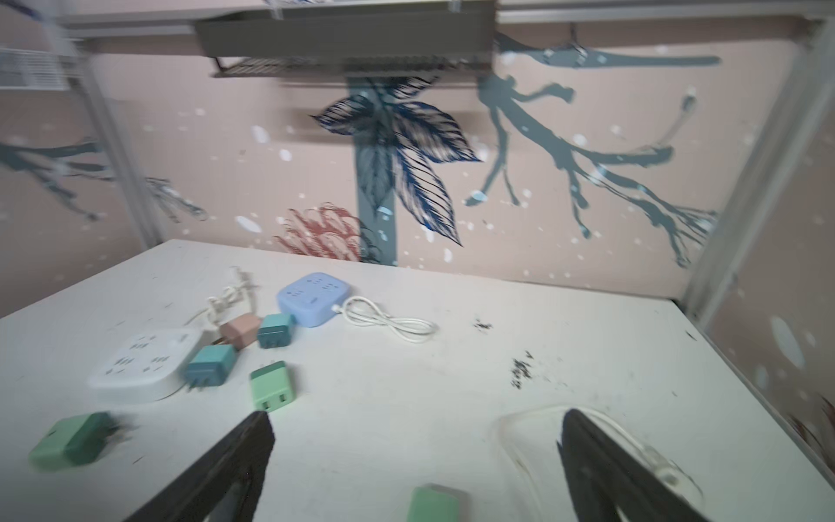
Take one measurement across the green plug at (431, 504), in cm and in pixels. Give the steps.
Physical size ~ 4.0 cm
Edge pixels: (410, 504), (458, 504)
Size in pixels = 458 - 410 = 48 px
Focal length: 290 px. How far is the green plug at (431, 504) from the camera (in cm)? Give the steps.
Distance = focal length * physical size / size in pixels = 290 * 4.0 / 48 = 24.2 cm
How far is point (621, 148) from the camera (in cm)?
48.2
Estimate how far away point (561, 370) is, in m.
0.397
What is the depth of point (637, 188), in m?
0.500
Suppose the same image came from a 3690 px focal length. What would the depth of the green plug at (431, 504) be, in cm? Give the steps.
Distance = focal length * physical size / size in pixels = 3690 * 4.0 / 48 = 307.5 cm
